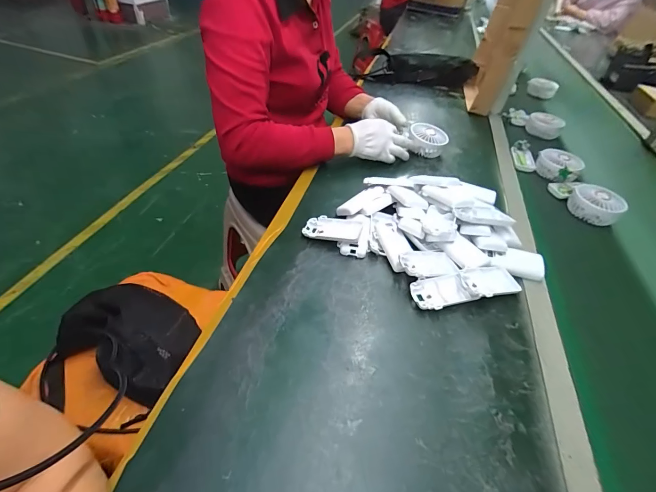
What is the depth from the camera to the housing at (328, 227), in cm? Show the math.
Opposite edges: (303, 227), (360, 233)
Actual span across the view ≈ 9.4 cm
Span in the image = √((360 − 303)² + (233 − 227)²) = 57 px
Focal length ≈ 330 px
Depth = focal length × actual span ÷ span in the image = 330 × 9.4 ÷ 57 = 54.4 cm
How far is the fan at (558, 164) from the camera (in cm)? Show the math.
Opposite edges: (536, 157), (584, 168)
Actual span across the view ≈ 11.0 cm
Span in the image = √((584 − 536)² + (168 − 157)²) = 49 px
Depth = focal length × actual span ÷ span in the image = 330 × 11.0 ÷ 49 = 74.1 cm
